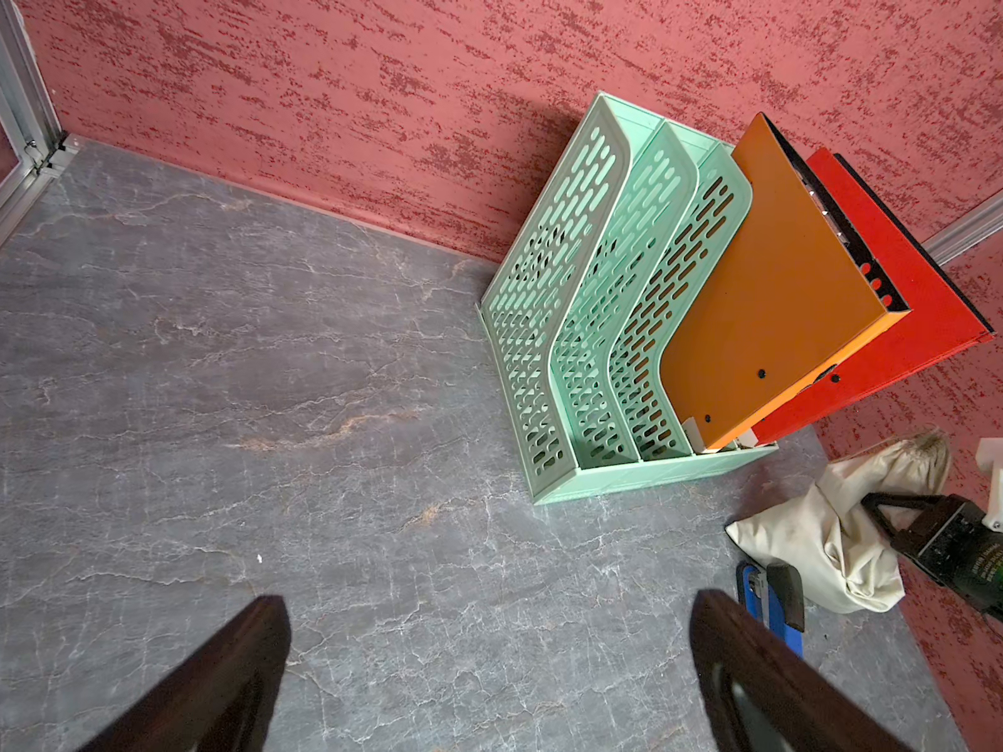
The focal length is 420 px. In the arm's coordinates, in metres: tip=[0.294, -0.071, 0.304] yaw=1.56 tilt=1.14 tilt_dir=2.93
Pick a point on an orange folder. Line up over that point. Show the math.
Orange folder: pixel (797, 299)
Spot straight below the gripper: (330, 672)
Gap right in the picture ≈ 0.295 m
Gap up in the picture ≈ 0.240 m
Picture right, in the arm's axes = (cos(yaw), sin(yaw)) = (cos(1.56), sin(1.56)) = (0.011, 1.000)
Picture up, in the arm's axes = (-sin(yaw), cos(yaw)) = (-1.000, 0.011)
Move = gap right × picture right + gap up × picture up = 0.295 × (0.011, 1.000) + 0.240 × (-1.000, 0.011) = (-0.237, 0.298) m
Target = tip + move = (0.294, -0.071) + (-0.237, 0.298) = (0.057, 0.227) m
Length of the move = √((-0.237)² + 0.298²) = 0.381 m
Lined up before moving (within 0.02 m)? 0.381 ≥ 0.02, so no
